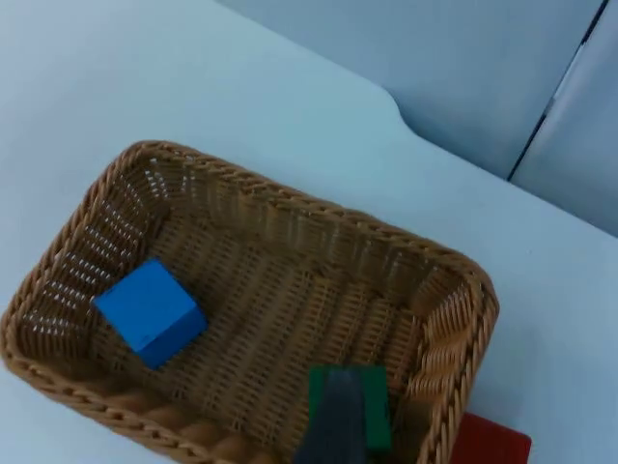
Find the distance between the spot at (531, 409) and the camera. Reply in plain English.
The range from the camera to the spot at (531, 409) is 42 cm.
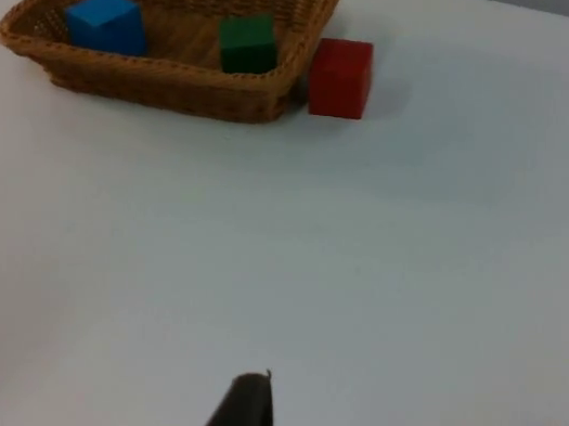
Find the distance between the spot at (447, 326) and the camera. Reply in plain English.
The range from the camera to the spot at (447, 326) is 45 cm.
